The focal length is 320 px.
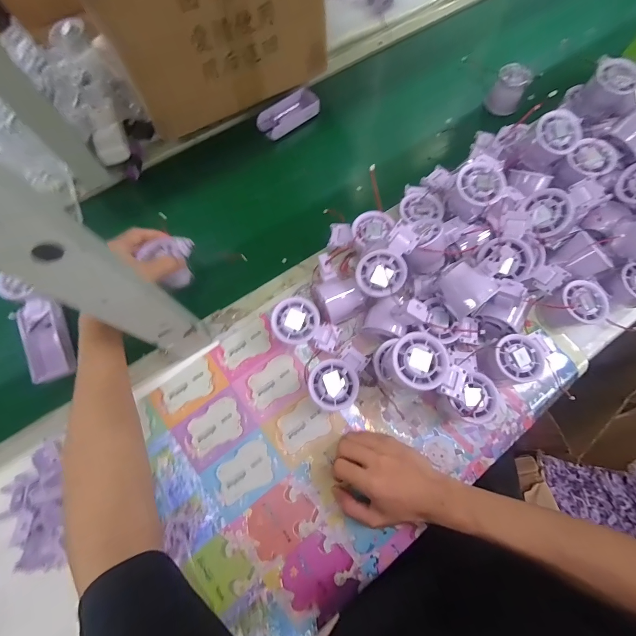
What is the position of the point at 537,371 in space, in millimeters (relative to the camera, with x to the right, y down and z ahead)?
(262, 63, 387)

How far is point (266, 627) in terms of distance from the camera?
1.164 feet

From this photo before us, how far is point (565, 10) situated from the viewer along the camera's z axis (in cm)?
112.5

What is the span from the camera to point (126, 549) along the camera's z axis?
24.9 cm

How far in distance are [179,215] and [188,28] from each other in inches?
11.99

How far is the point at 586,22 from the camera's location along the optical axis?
3.748 ft

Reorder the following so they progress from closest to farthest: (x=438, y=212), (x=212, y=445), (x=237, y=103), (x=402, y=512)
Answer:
(x=402, y=512) → (x=212, y=445) → (x=438, y=212) → (x=237, y=103)

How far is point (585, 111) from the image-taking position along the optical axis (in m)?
0.495

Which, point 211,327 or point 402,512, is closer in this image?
point 402,512

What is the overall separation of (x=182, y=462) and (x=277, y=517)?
0.132 m

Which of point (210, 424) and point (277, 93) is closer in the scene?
point (210, 424)

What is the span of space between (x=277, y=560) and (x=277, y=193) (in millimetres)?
655

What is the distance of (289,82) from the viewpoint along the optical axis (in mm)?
544

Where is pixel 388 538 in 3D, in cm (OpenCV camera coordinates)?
(8.4, 26.1, 38.4)

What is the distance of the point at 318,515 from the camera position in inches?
15.04

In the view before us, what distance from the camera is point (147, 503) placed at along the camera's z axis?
0.934 ft

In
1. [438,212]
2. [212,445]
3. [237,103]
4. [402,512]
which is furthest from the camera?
[237,103]

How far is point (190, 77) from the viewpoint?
0.468 metres

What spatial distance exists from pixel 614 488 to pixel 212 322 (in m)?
1.135

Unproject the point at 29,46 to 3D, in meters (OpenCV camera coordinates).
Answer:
(-0.434, -0.409, 0.487)

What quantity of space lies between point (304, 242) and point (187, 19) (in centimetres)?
43.1

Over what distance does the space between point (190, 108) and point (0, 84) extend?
0.216 m

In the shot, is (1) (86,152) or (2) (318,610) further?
(1) (86,152)
